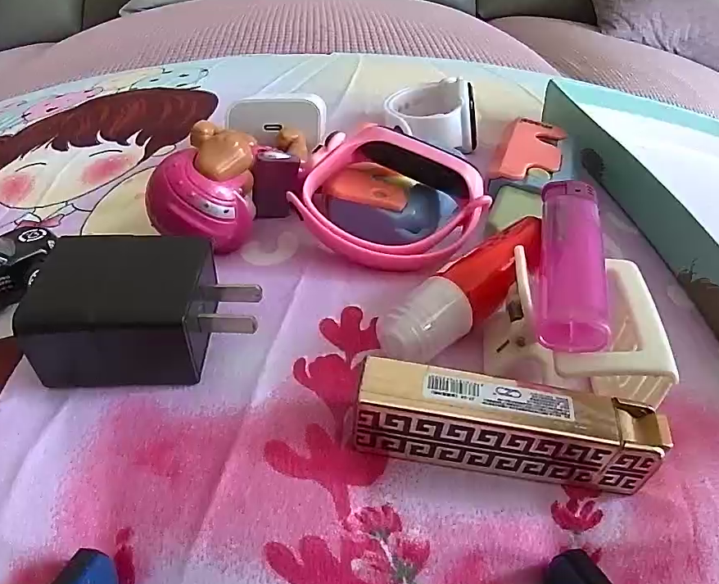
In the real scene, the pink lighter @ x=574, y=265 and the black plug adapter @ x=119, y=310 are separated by 122 mm, point to point.
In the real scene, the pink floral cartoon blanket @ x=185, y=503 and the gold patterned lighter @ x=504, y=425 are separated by 77 mm, point to point.
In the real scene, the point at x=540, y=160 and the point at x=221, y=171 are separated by 141 mm, point to point.
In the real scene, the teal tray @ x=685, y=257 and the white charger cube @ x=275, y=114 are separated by 184 mm, point to point.
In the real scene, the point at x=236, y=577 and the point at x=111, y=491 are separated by 40 mm, point to point.
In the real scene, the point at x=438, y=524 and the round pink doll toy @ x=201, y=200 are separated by 121 mm, point to point.
